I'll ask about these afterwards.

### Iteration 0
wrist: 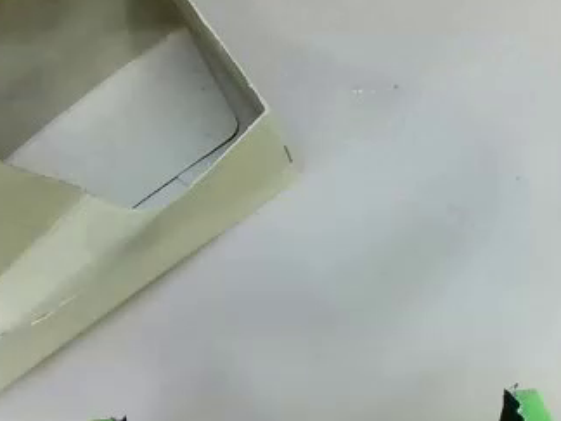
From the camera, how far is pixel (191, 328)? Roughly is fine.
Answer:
roughly 241 mm
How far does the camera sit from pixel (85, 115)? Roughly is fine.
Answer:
roughly 260 mm
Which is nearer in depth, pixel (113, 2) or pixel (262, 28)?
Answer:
pixel (113, 2)

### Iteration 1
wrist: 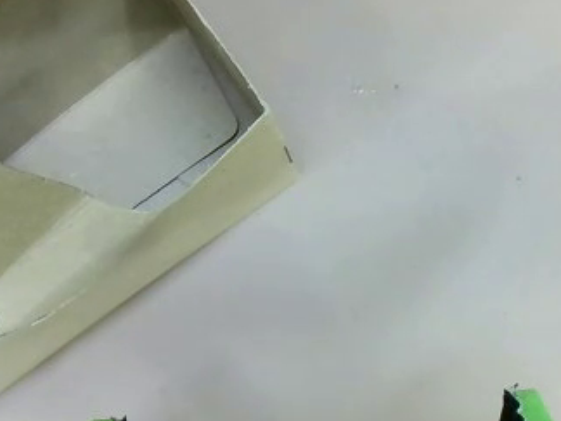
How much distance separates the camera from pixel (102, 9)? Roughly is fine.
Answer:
roughly 214 mm

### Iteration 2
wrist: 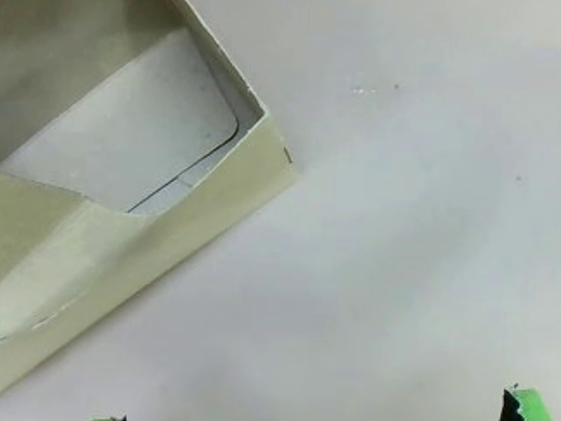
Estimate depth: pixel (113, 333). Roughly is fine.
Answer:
roughly 245 mm
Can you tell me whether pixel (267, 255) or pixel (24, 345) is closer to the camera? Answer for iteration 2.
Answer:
pixel (24, 345)
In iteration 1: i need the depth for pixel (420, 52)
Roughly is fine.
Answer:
roughly 244 mm

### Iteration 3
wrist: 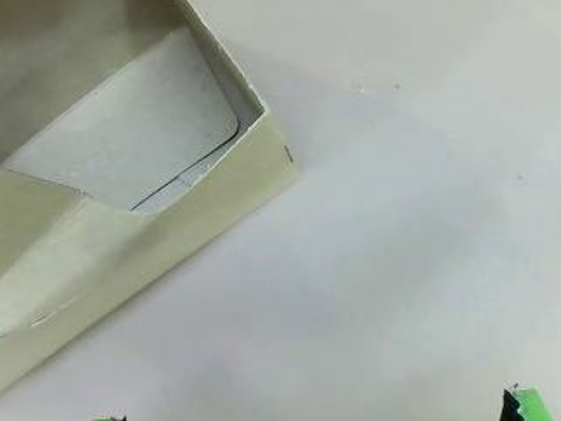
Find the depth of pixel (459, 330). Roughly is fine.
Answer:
roughly 226 mm

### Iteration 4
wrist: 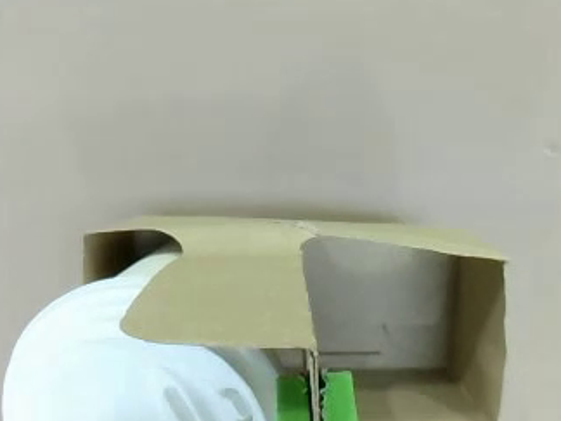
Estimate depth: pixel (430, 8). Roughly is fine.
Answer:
roughly 410 mm
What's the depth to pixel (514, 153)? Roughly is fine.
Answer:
roughly 409 mm

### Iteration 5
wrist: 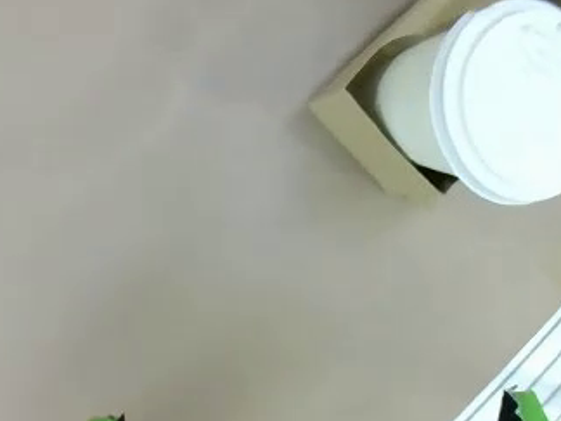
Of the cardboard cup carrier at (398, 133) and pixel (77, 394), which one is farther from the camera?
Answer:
pixel (77, 394)
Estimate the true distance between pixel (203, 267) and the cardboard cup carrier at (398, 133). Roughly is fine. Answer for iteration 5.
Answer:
roughly 161 mm
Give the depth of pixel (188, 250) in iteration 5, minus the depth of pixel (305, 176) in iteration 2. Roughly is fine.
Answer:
160 mm
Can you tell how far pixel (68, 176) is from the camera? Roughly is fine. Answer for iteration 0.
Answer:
roughly 258 mm
